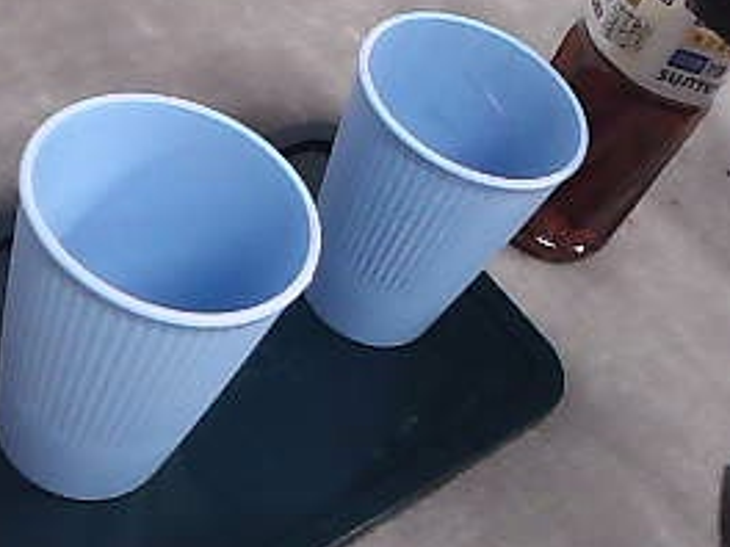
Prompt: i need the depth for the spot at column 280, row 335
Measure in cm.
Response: 46.8 centimeters.

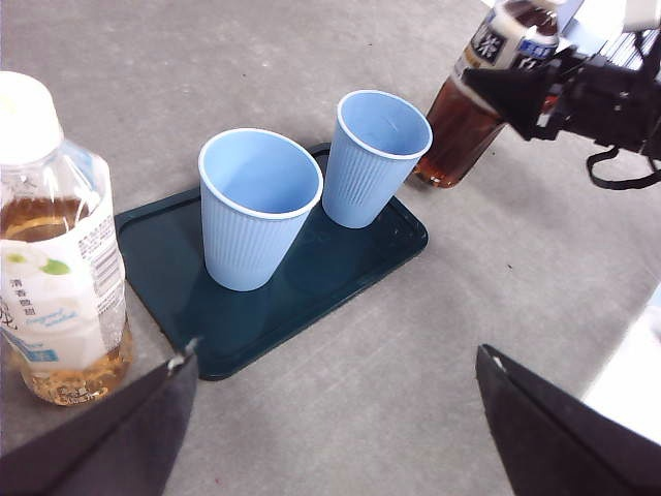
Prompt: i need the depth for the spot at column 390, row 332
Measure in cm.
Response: 40.4 centimeters.

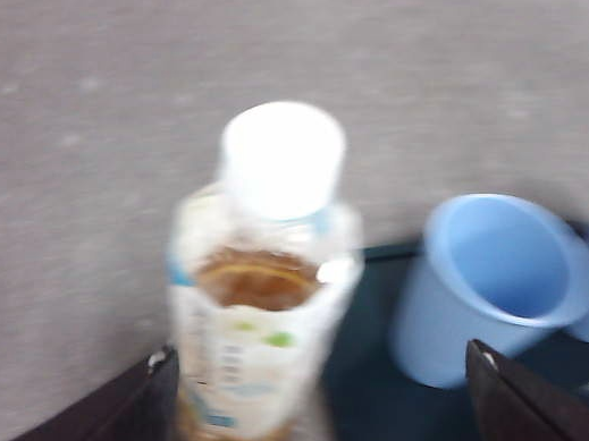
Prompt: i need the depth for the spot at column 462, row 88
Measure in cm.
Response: 55.2 centimeters.

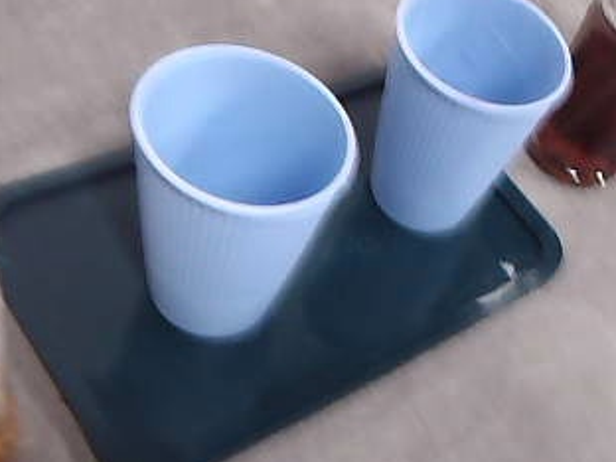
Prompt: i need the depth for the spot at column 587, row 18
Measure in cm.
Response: 48.0 centimeters.

